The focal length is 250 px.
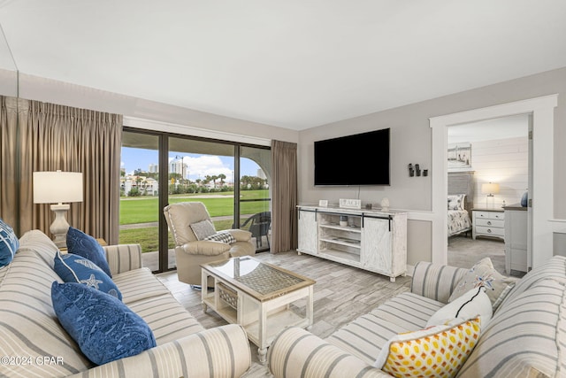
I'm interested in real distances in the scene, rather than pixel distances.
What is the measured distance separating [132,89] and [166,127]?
26.3 inches

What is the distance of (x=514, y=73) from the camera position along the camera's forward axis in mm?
2627

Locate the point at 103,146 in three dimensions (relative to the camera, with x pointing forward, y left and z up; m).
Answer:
(3.08, 2.22, 0.52)

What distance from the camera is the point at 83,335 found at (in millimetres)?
791

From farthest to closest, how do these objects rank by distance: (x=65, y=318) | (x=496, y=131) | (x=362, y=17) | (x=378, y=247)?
(x=496, y=131) → (x=378, y=247) → (x=362, y=17) → (x=65, y=318)

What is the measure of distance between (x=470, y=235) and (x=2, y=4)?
822 cm

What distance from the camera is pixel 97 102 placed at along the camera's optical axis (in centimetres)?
308

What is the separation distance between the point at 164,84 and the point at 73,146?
1.28 meters

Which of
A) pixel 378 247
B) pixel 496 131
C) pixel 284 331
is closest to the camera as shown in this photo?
pixel 284 331

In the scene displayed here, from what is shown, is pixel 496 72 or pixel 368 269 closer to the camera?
pixel 496 72

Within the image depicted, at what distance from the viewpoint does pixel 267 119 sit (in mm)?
4363

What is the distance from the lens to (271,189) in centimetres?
482

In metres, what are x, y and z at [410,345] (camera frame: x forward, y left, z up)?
(0.76, -0.39, -0.48)

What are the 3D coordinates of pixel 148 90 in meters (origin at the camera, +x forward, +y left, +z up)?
(3.07, 1.66, 1.21)

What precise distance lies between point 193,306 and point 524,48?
12.7ft

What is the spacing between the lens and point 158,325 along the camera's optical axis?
1.38m

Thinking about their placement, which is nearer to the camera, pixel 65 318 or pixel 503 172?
pixel 65 318

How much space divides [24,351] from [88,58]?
2576 millimetres

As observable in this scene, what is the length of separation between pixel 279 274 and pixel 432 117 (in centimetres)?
289

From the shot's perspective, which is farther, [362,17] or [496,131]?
[496,131]

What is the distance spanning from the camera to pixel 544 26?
6.08 feet

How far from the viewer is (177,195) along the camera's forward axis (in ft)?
12.4

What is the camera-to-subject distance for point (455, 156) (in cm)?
646
